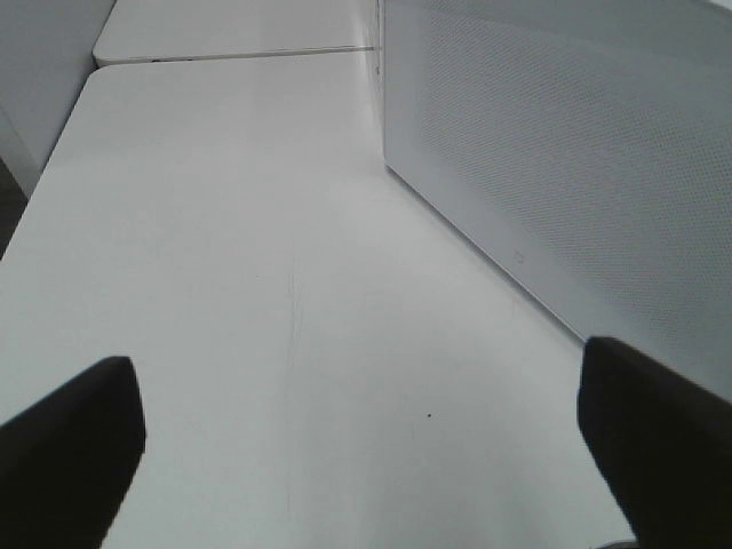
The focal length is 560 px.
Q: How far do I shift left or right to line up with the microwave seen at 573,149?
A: That's 12.9 cm to the right.
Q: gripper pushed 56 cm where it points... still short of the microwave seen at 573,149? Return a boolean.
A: false
